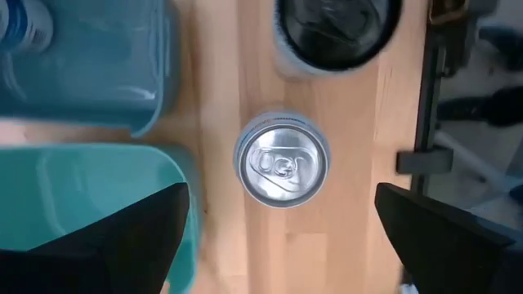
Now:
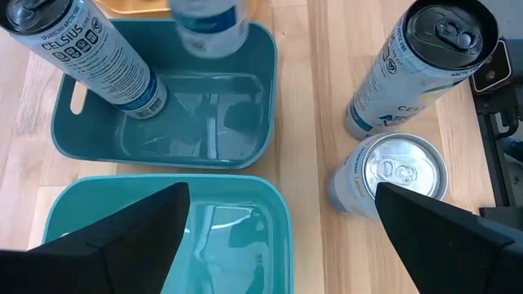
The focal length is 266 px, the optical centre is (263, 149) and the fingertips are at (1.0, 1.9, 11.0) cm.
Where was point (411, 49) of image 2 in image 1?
[288, 37]
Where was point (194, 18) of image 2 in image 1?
out of view
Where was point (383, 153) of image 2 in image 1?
[264, 144]
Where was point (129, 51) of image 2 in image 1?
out of view
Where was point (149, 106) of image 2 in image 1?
[30, 40]
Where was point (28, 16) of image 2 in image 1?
out of view
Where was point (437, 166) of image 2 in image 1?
[322, 154]
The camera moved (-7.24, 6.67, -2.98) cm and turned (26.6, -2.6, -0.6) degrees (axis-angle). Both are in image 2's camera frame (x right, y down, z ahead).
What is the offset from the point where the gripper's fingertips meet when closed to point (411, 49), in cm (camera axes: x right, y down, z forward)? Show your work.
In image 1: (288, 37)
Lens distortion: small
Corrected for the turn = (288, 37) rotated by (-26.6, 2.6, 0.6) degrees = (299, 167)
Disparity in y = 167 - 49 = 118 px
Pixels from centre = 167 - 149 = 18 px
Depth = (focal length · move down - pixels from centre · move ahead) / disparity = (266 · 6.67 - 18 · (-2.98)) / 118 = (1774.22 - (-53.64)) / 118 = 1827.86 / 118 = 15.5 cm
Right of the camera ≈ 8.8 cm
Down from the camera ≈ -5.9 cm
From the fingertips = (right, down, depth) - fingertips = (8.8, -5.9, 15.5) - (1.0, 1.9, 11.0) = (7.8, -7.8, 4.5) cm
If I closed now, would that point be between the fingertips? no
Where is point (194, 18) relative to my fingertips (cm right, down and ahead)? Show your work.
In image 1: out of view, so can't triangulate
Depth by eye ≈ 17.2 cm
Right of the camera ≈ -4.6 cm
Down from the camera ≈ -8.6 cm
From the fingertips = (right, down, depth) - fingertips = (-4.6, -8.6, 17.2) - (1.0, 1.9, 11.0) = (-5.6, -10.5, 6.2) cm
If I closed now, would that point be between the fingertips? no
